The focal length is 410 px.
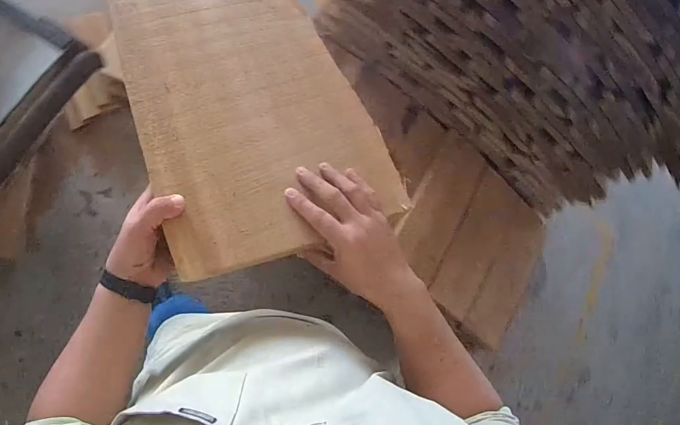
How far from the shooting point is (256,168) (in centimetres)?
46.4

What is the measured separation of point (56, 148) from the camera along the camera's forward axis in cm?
133.0

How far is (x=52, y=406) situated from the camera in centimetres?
32.2

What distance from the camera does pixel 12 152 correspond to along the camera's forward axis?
0.621 m

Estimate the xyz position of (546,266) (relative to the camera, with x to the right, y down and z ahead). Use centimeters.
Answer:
(114.7, 30.8, 200.7)

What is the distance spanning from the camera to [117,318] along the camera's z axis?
1.243ft

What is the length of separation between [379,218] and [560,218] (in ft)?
6.669

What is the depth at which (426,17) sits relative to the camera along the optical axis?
1010mm

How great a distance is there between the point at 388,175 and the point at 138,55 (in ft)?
1.221

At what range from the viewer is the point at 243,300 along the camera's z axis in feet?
5.130

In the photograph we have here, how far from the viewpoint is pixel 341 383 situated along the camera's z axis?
1.259ft

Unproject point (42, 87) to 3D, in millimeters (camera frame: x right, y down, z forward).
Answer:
(-602, -256, 647)

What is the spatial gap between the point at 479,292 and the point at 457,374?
0.861 m

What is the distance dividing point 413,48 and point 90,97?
4.137 feet

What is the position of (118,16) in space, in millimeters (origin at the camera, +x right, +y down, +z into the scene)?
(-308, -288, 479)

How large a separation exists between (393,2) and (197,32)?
2.249ft

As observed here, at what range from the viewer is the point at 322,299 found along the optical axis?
1578 mm
